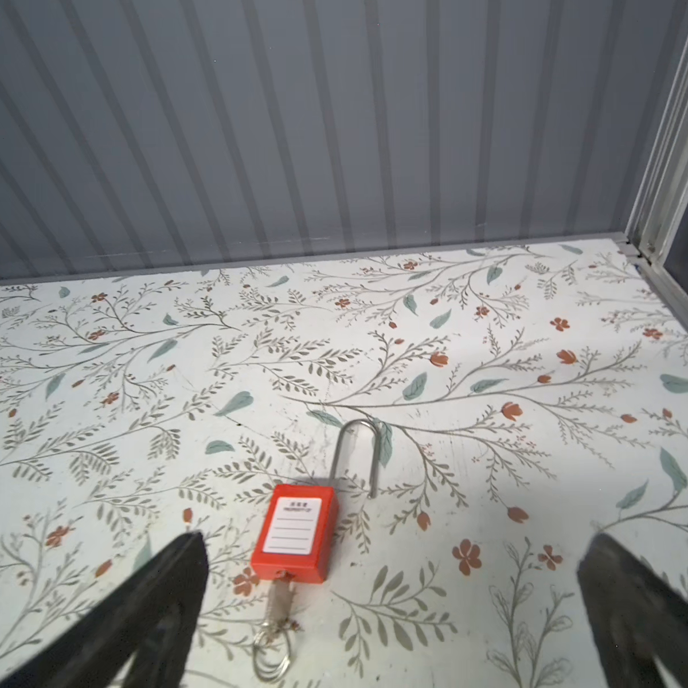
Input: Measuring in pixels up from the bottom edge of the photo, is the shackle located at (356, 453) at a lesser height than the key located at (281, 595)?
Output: no
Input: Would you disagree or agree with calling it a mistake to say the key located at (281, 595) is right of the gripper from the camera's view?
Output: agree
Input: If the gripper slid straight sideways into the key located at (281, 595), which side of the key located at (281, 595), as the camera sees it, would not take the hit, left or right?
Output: left
